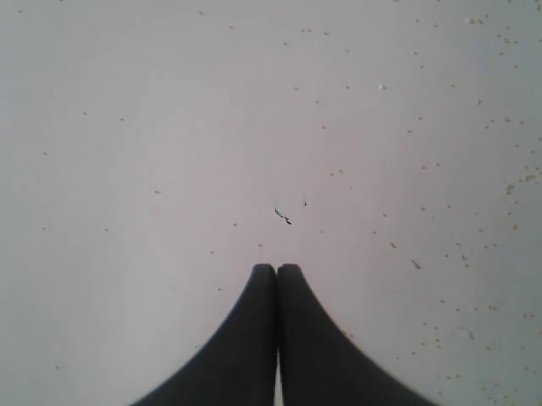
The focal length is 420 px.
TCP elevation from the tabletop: 152 millimeters
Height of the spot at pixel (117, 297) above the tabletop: 0 millimeters
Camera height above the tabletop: 272 millimeters
